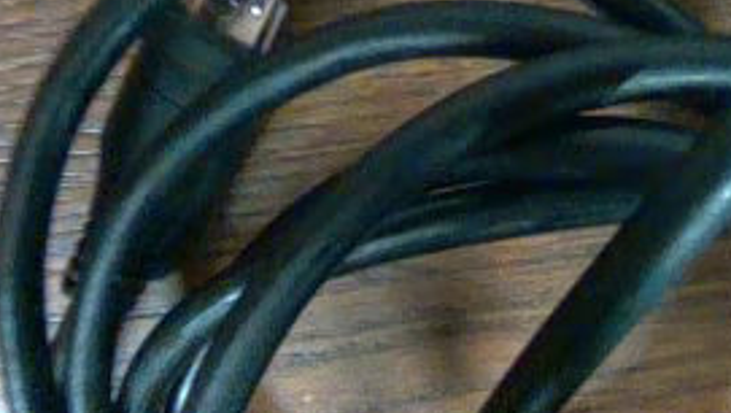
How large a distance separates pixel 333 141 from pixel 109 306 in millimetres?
34

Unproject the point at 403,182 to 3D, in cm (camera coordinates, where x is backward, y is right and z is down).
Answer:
(-9.0, 0.4, -0.2)

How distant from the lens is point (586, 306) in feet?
0.247

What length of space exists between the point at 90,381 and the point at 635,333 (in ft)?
0.229

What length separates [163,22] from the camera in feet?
0.355

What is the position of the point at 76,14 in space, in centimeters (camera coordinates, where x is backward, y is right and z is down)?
(-11.6, -3.6, -2.4)

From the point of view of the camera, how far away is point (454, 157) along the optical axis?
0.091 metres

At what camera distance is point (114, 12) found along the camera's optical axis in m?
0.105

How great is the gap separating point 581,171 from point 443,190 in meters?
0.015

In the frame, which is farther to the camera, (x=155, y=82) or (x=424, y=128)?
(x=155, y=82)

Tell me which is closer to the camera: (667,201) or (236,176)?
(667,201)

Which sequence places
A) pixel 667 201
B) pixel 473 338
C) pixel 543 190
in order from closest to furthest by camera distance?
pixel 667 201, pixel 543 190, pixel 473 338

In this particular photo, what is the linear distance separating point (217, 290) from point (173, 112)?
0.023 metres

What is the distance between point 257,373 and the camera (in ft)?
0.315

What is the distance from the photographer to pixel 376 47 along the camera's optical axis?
0.097 metres

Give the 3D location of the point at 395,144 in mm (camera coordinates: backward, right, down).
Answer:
(-91, 3, -6)

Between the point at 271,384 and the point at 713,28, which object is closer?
the point at 713,28

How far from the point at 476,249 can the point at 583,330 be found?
0.040 metres

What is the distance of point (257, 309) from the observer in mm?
93

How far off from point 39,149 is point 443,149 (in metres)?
0.050

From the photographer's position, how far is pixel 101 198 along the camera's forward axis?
0.119 metres

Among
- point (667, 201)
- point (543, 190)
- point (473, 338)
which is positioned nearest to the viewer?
point (667, 201)

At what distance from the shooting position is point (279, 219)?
10.9 centimetres
